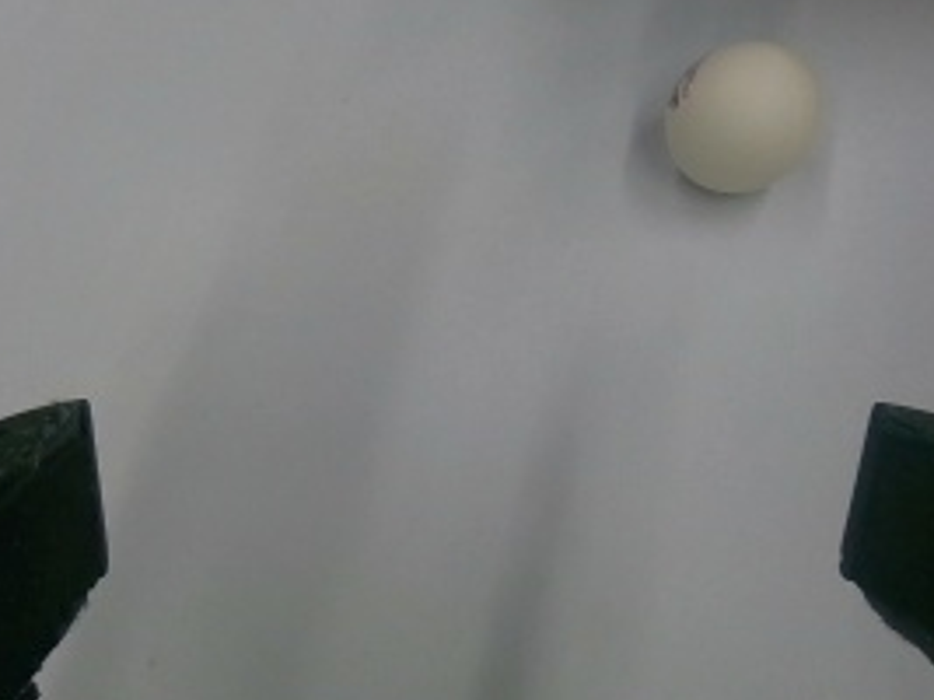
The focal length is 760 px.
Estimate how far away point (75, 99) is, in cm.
28.8
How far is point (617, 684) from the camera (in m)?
0.185
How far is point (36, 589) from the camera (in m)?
0.070
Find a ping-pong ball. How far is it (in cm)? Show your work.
Pixel: (743, 106)
Edge pixels: (741, 43), (741, 190)
Size in pixels = 190 - 43 = 147 px
Actual size ≈ 3.8 cm
Depth = focal length * actual size / size in pixels = 760 * 3.8 / 147 = 19.6 cm
